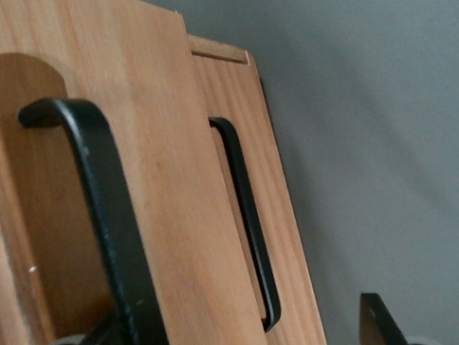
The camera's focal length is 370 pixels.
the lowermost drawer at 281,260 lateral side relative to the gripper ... Right
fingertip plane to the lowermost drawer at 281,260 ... 0.18 metres
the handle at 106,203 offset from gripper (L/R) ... 0.04 metres to the left
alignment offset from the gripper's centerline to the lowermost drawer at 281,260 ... 0.02 metres to the right; 0.05 metres down
